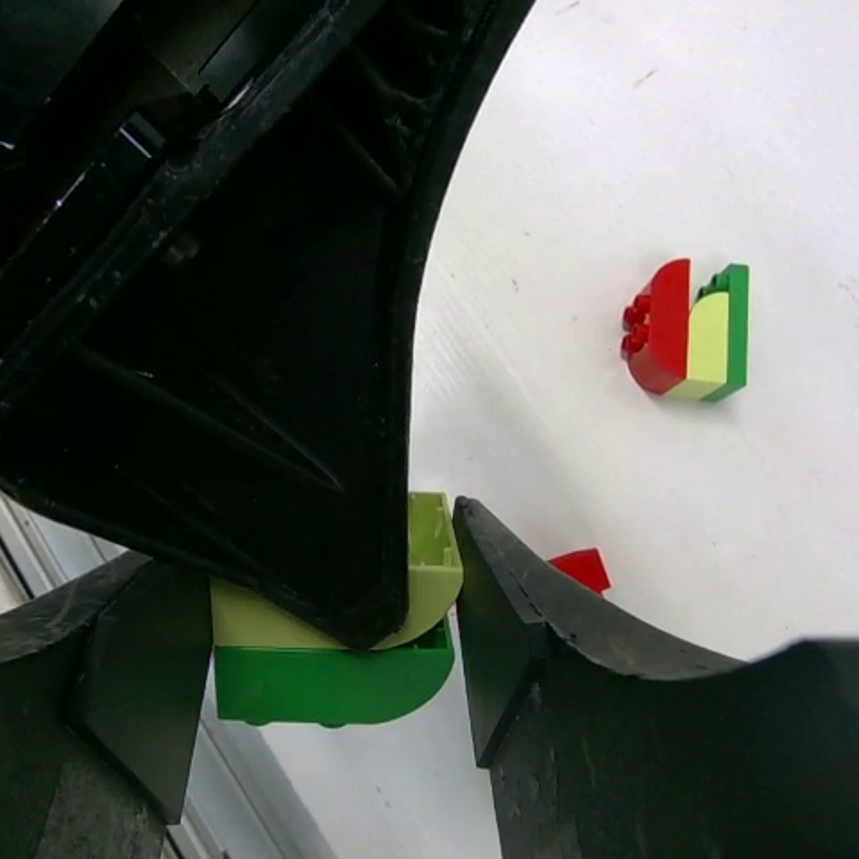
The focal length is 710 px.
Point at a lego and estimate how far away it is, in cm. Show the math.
Position in the image: (654, 348)
Edge pixels: (652, 392), (658, 269)
Apparent span = sqrt((658 - 652)^2 + (392 - 269)^2) = 123 px
Real span: about 6.2 cm
Depth = focal length * real span / apparent span = 710 * 6.2 / 123 = 35.8 cm
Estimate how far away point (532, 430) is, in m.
0.363
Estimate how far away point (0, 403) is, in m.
0.078
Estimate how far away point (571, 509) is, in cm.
35.4
